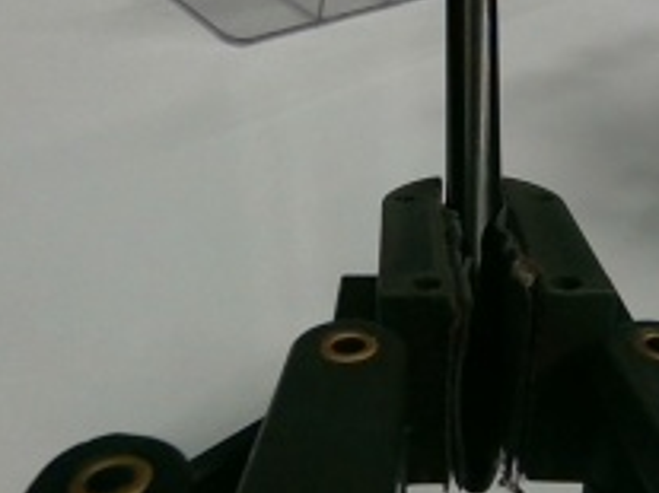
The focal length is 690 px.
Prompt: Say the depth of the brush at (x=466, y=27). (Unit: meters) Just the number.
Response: 0.099

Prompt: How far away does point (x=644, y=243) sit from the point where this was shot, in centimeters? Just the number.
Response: 22.0

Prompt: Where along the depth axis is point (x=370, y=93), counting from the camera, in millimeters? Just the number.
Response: 258

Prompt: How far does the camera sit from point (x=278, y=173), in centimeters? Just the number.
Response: 21.9

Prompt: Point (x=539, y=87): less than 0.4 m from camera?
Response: yes

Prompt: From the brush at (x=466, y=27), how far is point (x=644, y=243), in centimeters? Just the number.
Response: 15.1

